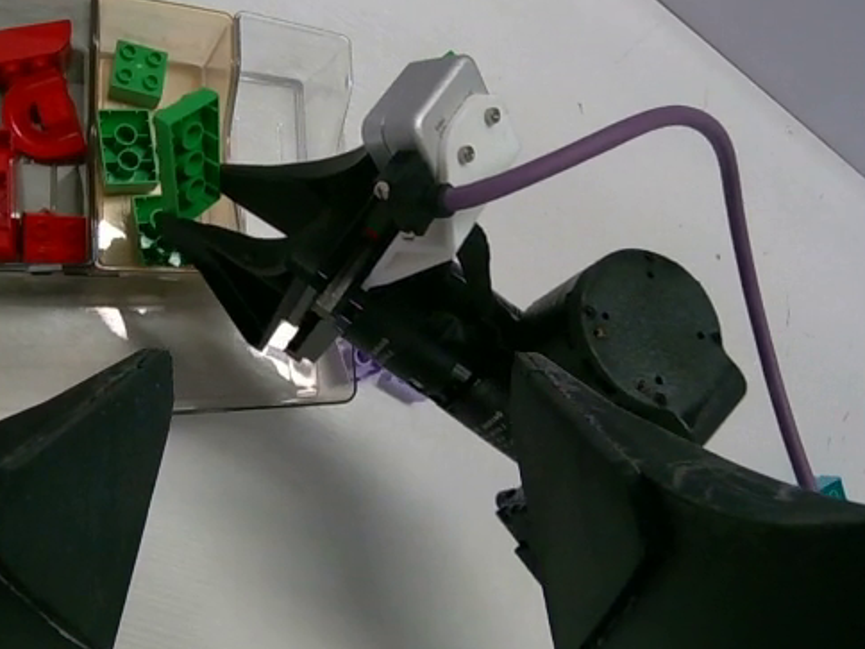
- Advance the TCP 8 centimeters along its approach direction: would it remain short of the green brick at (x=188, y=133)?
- Yes
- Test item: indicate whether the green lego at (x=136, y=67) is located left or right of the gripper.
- Left
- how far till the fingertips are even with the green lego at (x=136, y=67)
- 30.0 centimeters
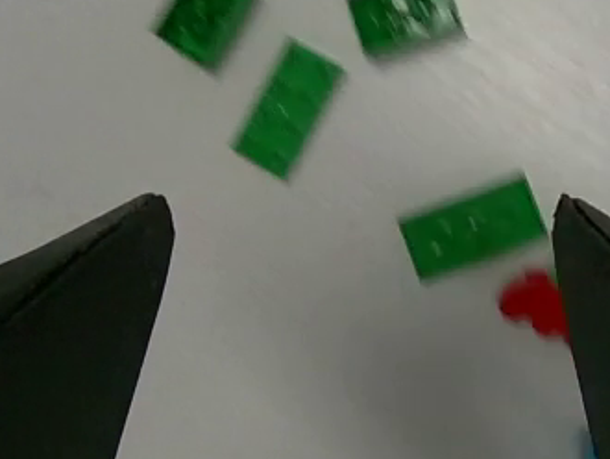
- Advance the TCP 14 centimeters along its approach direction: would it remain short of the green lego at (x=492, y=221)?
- No
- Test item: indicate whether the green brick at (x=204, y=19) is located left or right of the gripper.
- Left
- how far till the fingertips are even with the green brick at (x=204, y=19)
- 19.9 centimeters
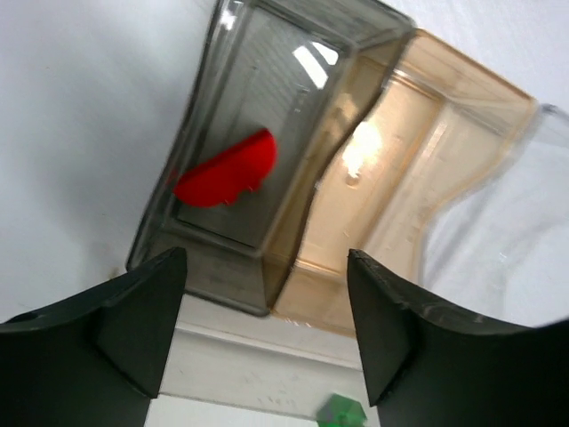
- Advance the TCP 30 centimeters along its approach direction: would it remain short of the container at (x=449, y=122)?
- No
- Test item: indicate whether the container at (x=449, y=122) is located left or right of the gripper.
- Right
